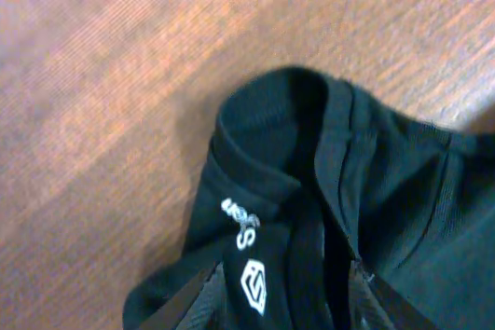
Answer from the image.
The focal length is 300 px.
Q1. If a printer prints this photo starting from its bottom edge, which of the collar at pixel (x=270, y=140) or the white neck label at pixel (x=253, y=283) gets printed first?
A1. The white neck label

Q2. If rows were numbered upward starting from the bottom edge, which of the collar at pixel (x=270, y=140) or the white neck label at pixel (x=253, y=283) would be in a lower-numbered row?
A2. The white neck label

